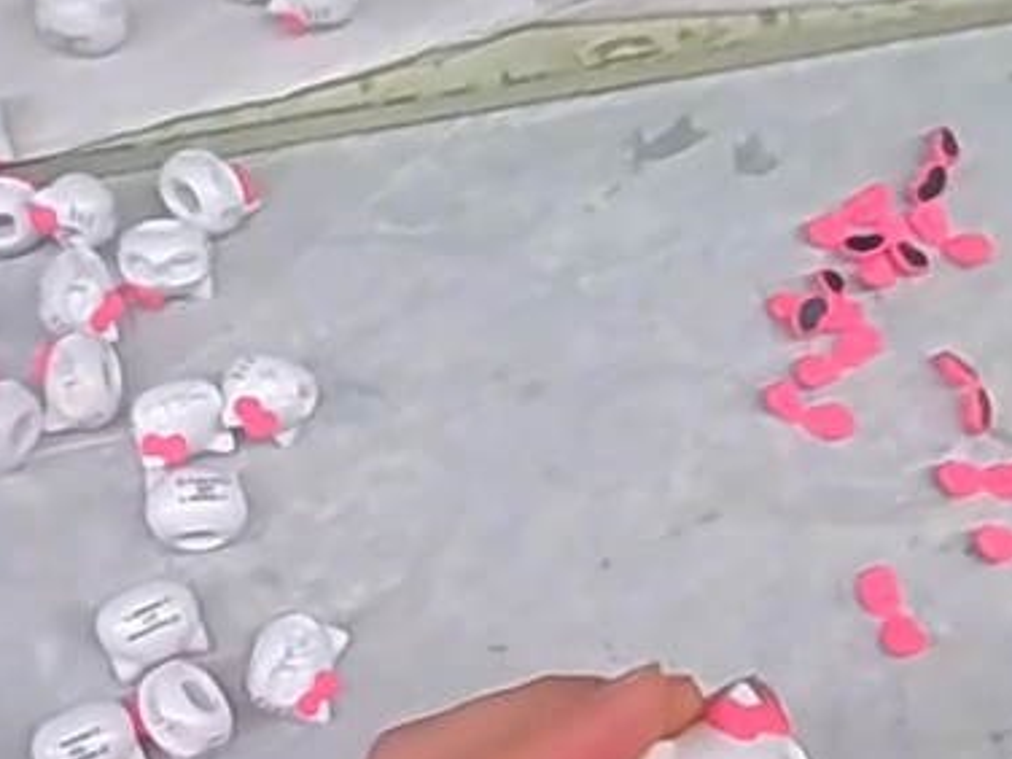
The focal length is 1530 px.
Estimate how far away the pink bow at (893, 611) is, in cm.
39.0
